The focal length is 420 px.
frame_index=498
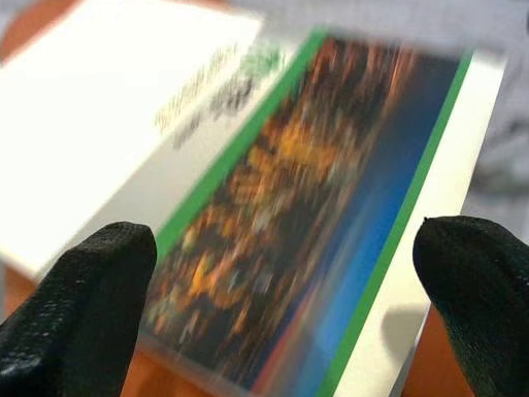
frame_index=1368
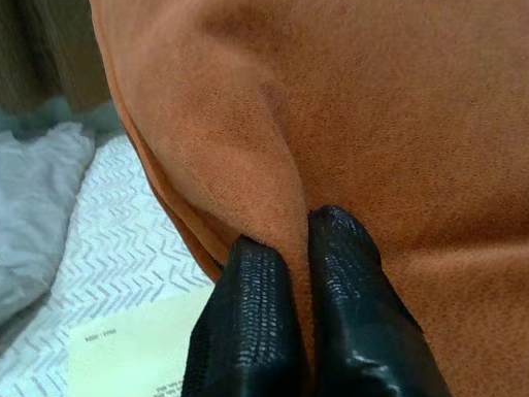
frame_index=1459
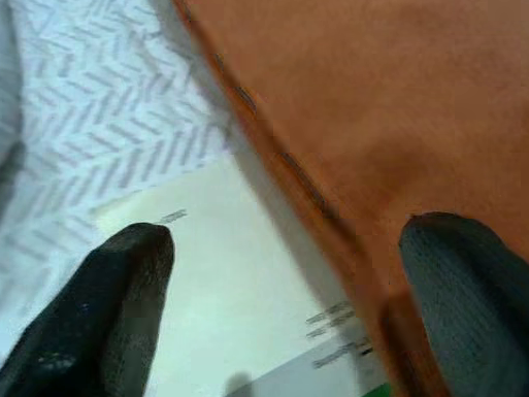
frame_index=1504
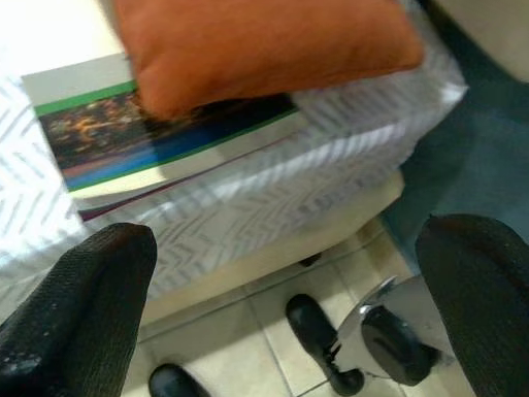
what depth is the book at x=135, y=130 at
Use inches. 13.1 inches
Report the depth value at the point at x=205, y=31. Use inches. 10.3 inches
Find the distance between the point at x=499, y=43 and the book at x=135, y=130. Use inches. 13.4 inches
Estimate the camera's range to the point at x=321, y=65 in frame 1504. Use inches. 11.9 inches
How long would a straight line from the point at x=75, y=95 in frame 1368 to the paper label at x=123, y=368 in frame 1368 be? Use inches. 26.5 inches
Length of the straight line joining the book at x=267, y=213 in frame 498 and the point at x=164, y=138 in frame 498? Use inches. 2.8 inches
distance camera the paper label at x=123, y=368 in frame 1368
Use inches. 18.0 inches
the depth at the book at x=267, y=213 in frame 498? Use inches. 6.6 inches
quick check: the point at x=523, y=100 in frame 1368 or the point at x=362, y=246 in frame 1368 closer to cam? the point at x=362, y=246 in frame 1368
